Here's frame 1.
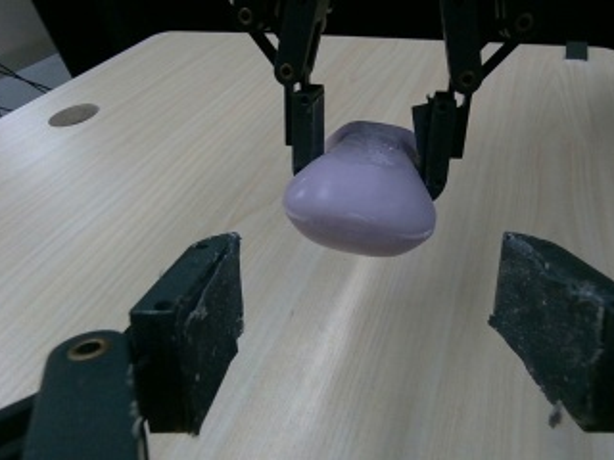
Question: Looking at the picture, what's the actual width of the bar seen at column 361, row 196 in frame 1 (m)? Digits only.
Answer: 0.049

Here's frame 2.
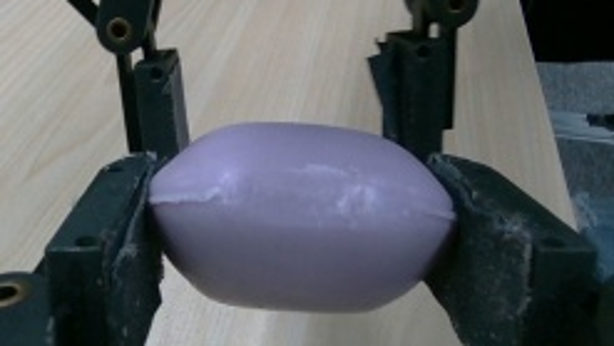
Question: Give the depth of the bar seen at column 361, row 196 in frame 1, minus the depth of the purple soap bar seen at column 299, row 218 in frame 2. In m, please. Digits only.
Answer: 0.058

